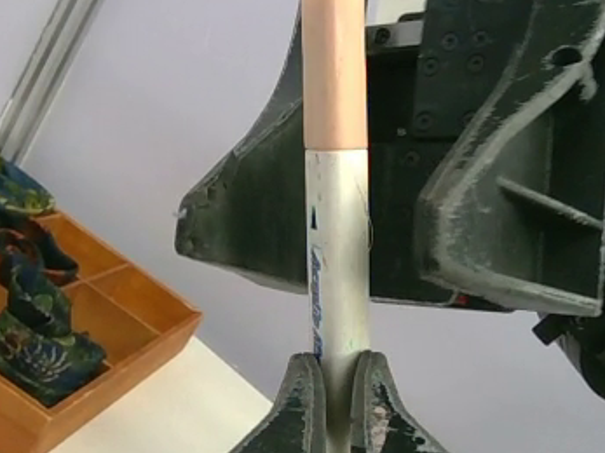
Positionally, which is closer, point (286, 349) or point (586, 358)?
point (586, 358)

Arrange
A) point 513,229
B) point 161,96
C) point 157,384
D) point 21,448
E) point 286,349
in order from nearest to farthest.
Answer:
point 513,229
point 21,448
point 157,384
point 286,349
point 161,96

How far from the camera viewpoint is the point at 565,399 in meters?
0.661

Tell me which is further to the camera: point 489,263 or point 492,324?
point 492,324

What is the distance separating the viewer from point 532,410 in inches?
26.49

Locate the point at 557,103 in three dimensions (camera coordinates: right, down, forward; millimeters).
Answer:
(68, -33, 181)

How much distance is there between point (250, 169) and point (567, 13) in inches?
3.67

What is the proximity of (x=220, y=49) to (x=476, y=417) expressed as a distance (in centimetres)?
49.7

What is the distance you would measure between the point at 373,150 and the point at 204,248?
0.274ft

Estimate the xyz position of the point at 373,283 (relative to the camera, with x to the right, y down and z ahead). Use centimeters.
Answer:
(2.2, 1.8, 20.8)

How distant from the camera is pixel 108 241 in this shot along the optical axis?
0.856 m

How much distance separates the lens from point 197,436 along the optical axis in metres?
0.579

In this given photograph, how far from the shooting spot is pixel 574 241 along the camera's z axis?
0.564 ft

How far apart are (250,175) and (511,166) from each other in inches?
2.42

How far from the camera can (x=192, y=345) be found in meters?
0.710

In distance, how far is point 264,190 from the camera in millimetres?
168

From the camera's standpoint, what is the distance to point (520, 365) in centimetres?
67.7

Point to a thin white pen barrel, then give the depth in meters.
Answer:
(339,265), 0.135 meters
